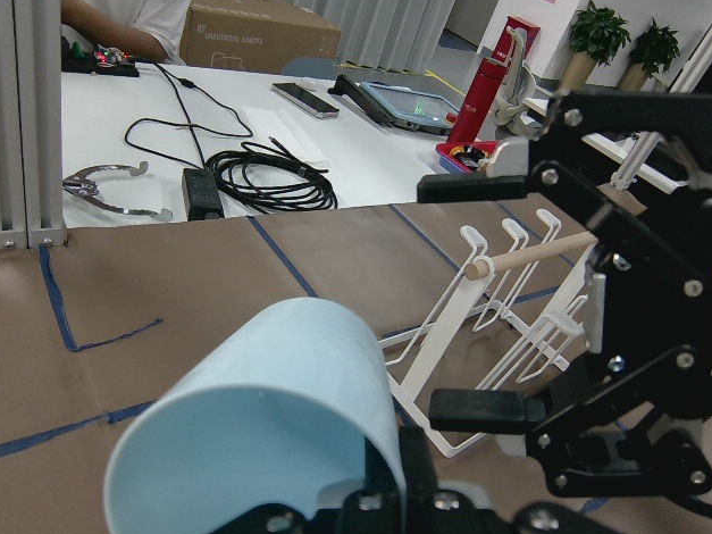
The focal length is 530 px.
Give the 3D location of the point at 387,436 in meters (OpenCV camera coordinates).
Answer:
(0.008, 0.043, 0.132)

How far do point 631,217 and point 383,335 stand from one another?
419 millimetres

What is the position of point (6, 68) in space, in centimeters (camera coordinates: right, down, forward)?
(-26.5, -15.0, 40.0)

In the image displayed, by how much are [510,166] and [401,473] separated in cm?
10.4

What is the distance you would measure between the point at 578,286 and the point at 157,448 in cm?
52.4

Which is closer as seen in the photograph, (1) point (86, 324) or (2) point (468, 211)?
(1) point (86, 324)

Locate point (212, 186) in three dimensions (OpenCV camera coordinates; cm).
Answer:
(-21.3, -11.9, 78.6)

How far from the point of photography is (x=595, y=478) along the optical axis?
0.197m

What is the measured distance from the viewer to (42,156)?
457 millimetres

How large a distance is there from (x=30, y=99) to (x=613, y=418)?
46.3cm

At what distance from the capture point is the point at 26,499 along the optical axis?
33.9 centimetres

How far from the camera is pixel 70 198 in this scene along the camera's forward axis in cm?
70.1

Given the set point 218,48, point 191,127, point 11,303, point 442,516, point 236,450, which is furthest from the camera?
point 218,48

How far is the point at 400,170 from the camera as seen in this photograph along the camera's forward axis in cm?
111.7

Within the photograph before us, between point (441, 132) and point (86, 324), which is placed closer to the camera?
point (86, 324)

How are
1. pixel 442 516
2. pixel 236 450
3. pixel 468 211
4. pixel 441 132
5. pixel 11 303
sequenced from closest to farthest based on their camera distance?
pixel 442 516, pixel 236 450, pixel 11 303, pixel 468 211, pixel 441 132

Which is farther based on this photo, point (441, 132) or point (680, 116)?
point (441, 132)

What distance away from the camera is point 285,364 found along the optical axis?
5.41 inches

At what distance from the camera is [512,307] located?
2.274 feet

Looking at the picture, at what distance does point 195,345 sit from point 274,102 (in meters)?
0.838

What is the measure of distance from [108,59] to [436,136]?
30.08 inches

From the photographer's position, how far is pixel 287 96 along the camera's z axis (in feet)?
4.057

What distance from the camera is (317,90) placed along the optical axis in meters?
1.350
